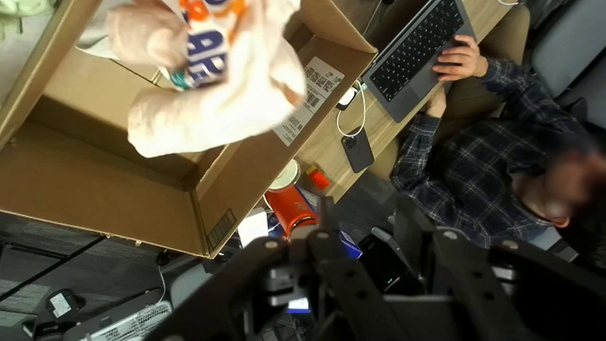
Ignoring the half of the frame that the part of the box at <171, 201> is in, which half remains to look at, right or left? right
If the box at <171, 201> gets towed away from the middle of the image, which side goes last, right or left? right
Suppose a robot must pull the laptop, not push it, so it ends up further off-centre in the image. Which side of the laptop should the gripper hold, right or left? right
